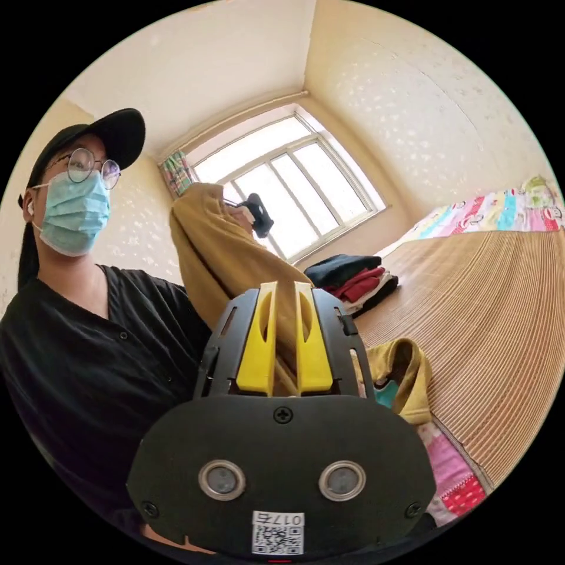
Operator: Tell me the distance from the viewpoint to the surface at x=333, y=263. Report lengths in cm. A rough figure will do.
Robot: 77
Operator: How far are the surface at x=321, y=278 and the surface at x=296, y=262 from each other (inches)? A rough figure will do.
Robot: 50
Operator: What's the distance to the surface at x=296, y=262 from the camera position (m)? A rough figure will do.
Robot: 1.95
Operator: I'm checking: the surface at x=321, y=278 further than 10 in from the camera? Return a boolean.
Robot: true
